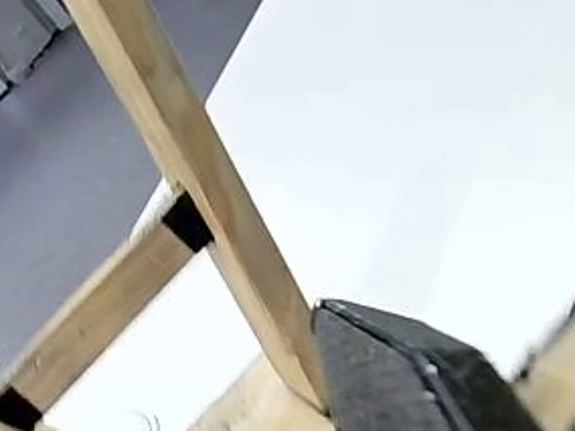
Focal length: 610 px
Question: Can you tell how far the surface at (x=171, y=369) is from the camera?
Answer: 41.9 cm

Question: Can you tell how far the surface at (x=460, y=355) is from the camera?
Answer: 7.5 cm

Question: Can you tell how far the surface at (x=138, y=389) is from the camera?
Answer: 42.1 cm

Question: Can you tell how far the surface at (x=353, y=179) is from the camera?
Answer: 46.3 cm

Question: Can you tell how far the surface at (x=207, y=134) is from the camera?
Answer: 21.7 cm

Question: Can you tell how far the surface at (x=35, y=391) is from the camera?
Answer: 23.7 cm

